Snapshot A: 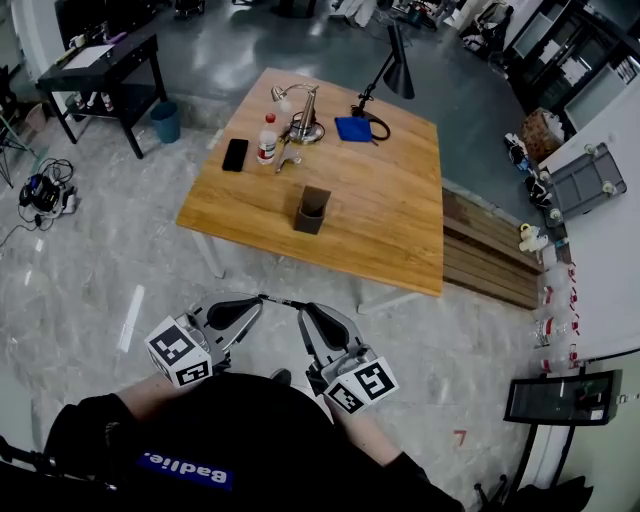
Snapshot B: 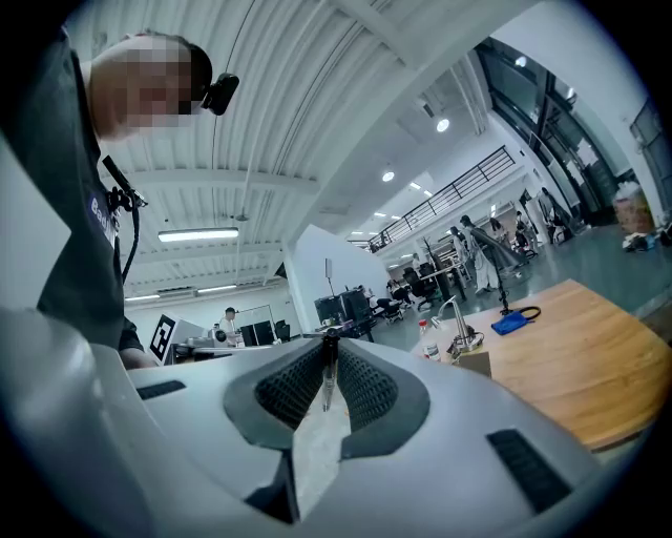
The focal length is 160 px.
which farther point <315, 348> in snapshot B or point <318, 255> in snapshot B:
Point <318, 255> in snapshot B.
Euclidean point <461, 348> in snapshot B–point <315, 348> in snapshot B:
0.81m.
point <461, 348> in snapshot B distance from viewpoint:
0.55m.
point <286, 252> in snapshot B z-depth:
3.23m.
